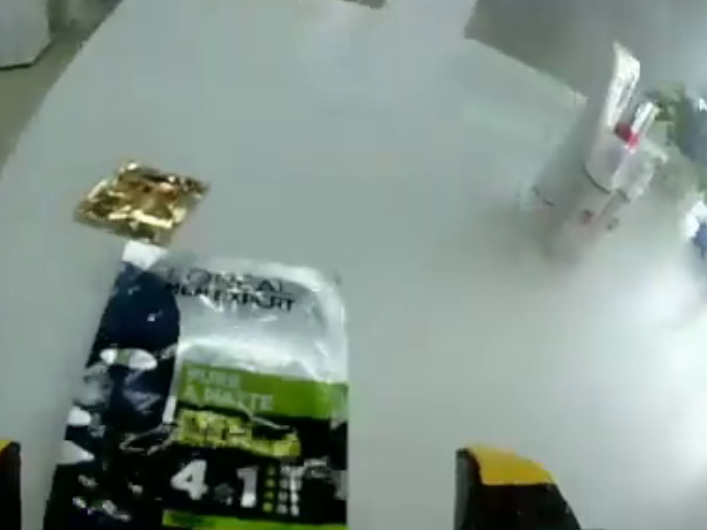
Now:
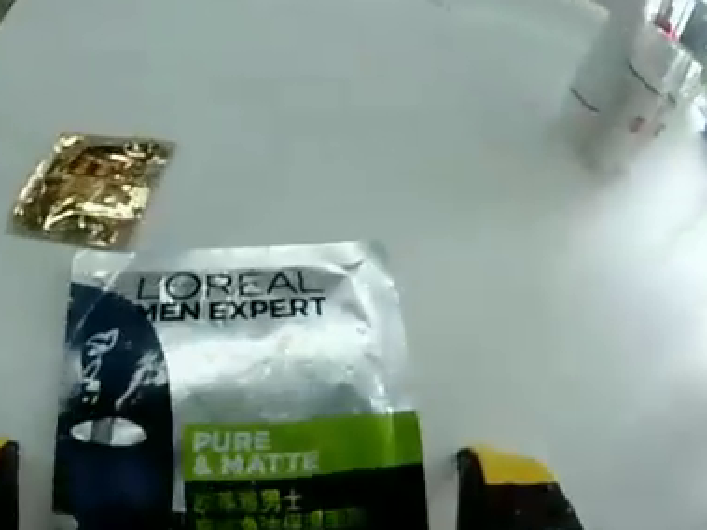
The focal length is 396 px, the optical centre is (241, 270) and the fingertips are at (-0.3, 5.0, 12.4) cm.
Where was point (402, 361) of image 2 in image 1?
[342, 354]
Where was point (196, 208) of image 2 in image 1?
[220, 229]
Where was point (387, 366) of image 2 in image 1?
[330, 354]
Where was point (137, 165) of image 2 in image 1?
[180, 194]
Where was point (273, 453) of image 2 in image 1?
[241, 391]
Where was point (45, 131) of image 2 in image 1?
[108, 154]
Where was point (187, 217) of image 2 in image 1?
[212, 234]
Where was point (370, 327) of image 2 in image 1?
[323, 327]
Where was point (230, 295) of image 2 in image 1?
[230, 288]
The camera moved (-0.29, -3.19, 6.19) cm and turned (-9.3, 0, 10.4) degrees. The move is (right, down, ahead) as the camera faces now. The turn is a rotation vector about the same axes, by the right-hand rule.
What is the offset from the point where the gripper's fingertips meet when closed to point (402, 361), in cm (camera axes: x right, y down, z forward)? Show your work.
In image 1: (342, 354)
Lens distortion: large, but it mostly cancels out here
With the camera's turn undone = (342, 354) rotated by (9.3, 0, -10.4) degrees = (348, 270)
Parallax in y = 270 − 361 = -91 px
Pixels from centre = 270 − 270 = 0 px
Depth = (focal length × move down − pixels from centre × move ahead) ÷ parallax = (396 × (-3.19) − 0 × 6.19) ÷ (-91) = (-1263.24 − 0) ÷ (-91) = -1263.24 ÷ (-91) = 13.9 cm
Right of the camera ≈ 6.1 cm
Down from the camera ≈ 3.4 cm
Offset = (right, down, depth) − fingertips = (6.1, 3.4, 13.9) − (-0.3, 5.0, 12.4) = (6.4, -1.6, 1.5) cm
If I closed now, would that point be between the fingertips? no
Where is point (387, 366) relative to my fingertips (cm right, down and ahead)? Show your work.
In image 1: (330, 354)
Lens distortion: small
With the camera's turn undone = (330, 354) rotated by (9.3, 0, -10.4) degrees = (336, 272)
Parallax in y = 272 − 366 = -94 px
Pixels from centre = 272 − 270 = 2 px
Depth = (focal length × move down − pixels from centre × move ahead) ÷ parallax = (396 × (-3.19) − 2 × 6.19) ÷ (-94) = (-1263.24 − 12.38) ÷ (-94) = -1275.62 ÷ (-94) = 13.6 cm
Right of the camera ≈ 5.3 cm
Down from the camera ≈ 3.5 cm
Offset = (right, down, depth) − fingertips = (5.3, 3.5, 13.6) − (-0.3, 5.0, 12.4) = (5.6, -1.5, 1.2) cm
If I closed now, would that point be between the fingertips? no
